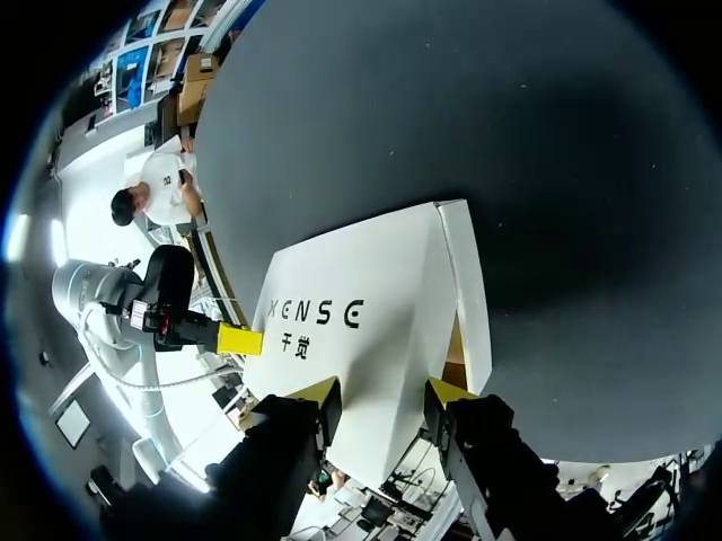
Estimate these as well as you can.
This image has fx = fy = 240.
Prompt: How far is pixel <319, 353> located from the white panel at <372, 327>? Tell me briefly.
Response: Estimated: 5.3 cm.

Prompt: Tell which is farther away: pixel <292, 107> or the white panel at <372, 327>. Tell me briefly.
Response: Pixel <292, 107> is further away.

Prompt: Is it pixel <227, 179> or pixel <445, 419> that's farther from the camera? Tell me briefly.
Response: Pixel <227, 179>, it's more distant.

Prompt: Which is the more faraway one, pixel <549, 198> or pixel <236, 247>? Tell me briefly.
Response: Pixel <236, 247> is farther.

